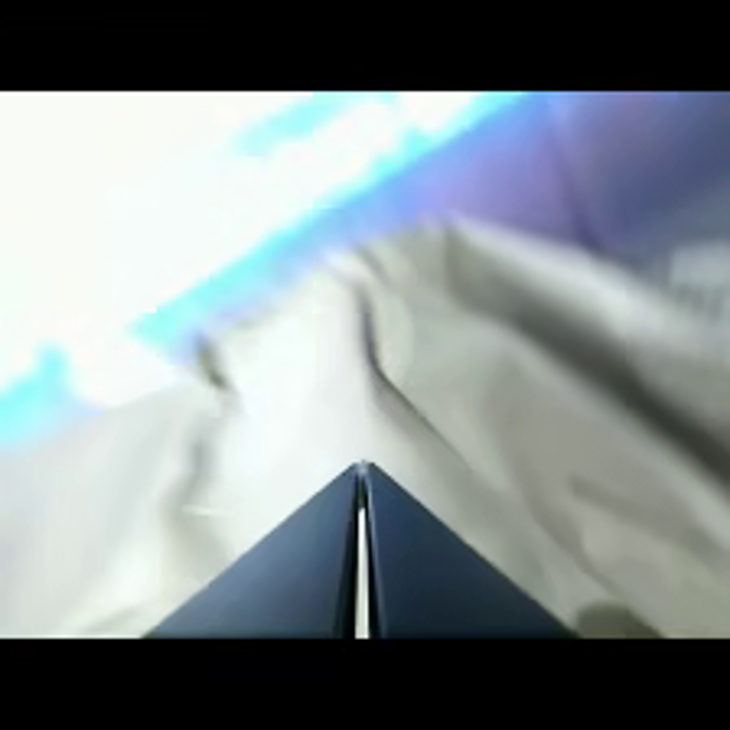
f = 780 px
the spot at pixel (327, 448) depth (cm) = 34
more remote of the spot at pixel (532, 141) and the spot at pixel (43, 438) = spot at pixel (532, 141)
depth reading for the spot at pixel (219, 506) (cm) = 33
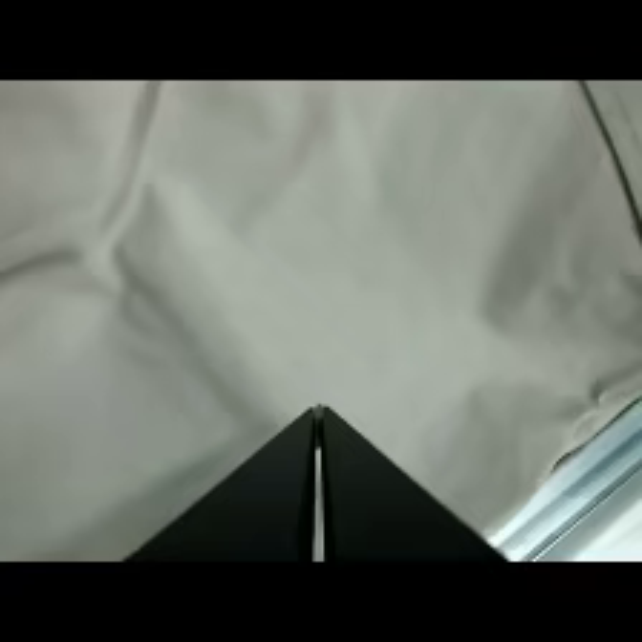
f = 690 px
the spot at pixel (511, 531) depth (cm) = 33
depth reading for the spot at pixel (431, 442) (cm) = 29
